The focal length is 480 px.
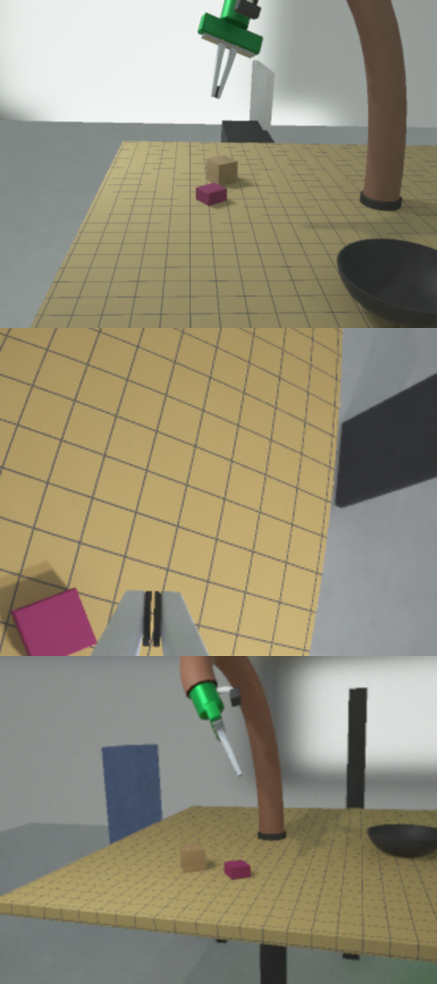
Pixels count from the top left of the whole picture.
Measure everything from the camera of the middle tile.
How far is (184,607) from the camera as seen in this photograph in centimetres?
14.9

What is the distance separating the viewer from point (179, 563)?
16.71 inches

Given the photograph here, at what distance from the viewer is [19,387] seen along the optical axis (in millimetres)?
393

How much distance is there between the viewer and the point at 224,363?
0.503 m

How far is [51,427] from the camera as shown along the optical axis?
1.306 ft

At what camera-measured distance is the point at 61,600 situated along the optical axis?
0.339 m

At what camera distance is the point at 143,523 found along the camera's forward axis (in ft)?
1.368

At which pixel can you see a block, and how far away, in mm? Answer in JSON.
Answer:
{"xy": [54, 628], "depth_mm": 331}

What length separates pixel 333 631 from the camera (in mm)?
1659
